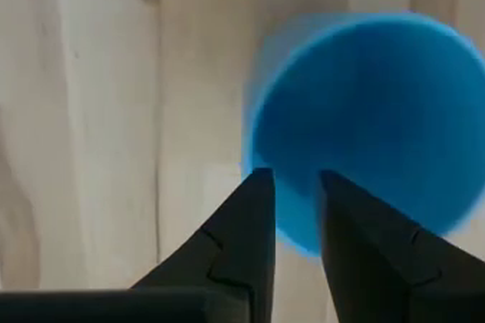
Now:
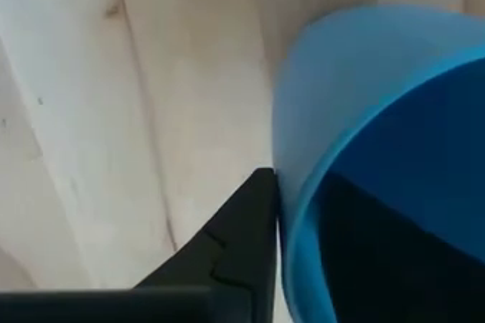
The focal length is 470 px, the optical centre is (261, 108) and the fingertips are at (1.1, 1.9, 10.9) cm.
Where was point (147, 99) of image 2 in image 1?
[161, 74]
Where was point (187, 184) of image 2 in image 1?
[177, 146]
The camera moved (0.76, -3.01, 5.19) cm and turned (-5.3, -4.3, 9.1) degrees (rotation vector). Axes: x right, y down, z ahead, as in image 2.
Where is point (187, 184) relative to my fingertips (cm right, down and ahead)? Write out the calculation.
Match in image 1: (177, 146)
Lens distortion: small
With the camera's turn undone = (177, 146) rotated by (5.3, 4.3, -9.1) degrees = (217, 112)
Parallax in y = 112 - 184 = -72 px
Pixels from centre = 112 - 108 = 4 px
Depth = (focal length * move down - pixels from centre * move ahead) / parallax = (470 * (-3.01) - 4 * 5.19) / (-72) = (-1414.7 - 20.76) / (-72) = -1435.46 / (-72) = 19.9 cm
Right of the camera = (x - centre x) * depth / focal length = (187 - 261) * 19.9 / 470 = -3.1 cm
Down from the camera = (y - centre y) * depth / focal length = (184 - 108) * 19.9 / 470 = 3.2 cm
Offset = (right, down, depth) - fingertips = (-3.1, 3.2, 19.9) - (1.1, 1.9, 10.9) = (-4.2, 1.3, 9.0) cm
Would closing now pinch that exact spot? no
